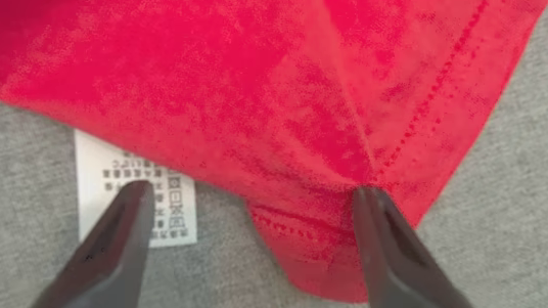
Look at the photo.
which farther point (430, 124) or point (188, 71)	point (430, 124)
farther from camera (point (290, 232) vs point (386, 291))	point (290, 232)
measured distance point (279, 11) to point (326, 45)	13 mm
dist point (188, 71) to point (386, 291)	60 mm
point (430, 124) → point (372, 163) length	23 mm
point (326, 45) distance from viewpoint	114 mm
